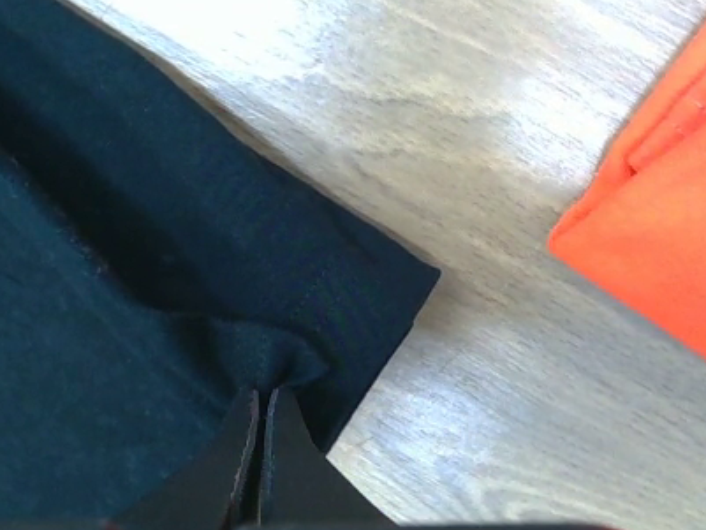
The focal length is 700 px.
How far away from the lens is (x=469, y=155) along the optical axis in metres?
0.18

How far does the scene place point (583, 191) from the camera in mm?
175

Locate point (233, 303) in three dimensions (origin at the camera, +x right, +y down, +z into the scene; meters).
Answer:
(-0.033, 0.011, 0.190)

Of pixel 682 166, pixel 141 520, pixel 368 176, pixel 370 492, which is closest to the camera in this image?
pixel 141 520

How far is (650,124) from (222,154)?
0.335 ft

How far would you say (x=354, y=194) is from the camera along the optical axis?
0.18m

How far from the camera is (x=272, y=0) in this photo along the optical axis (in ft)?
0.57

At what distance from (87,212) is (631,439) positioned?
160 mm

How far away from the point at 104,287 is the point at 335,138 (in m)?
0.08

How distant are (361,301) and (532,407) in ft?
0.18

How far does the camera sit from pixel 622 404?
18.6 cm

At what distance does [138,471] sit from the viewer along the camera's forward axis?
0.687 ft

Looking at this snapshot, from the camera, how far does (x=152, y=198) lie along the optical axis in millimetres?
187

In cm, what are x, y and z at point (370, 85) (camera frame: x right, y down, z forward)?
(0.4, -4.4, 17.5)

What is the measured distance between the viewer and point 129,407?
0.671ft

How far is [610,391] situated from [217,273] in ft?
0.36

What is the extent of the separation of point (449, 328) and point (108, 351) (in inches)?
3.92

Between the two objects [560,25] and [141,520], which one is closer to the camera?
[141,520]

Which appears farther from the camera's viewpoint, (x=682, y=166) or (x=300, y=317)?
(x=300, y=317)

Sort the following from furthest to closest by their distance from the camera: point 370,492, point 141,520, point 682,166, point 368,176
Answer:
point 370,492 → point 368,176 → point 682,166 → point 141,520

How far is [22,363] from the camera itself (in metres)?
0.21

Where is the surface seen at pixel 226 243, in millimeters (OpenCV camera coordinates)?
(-34, -6, 187)
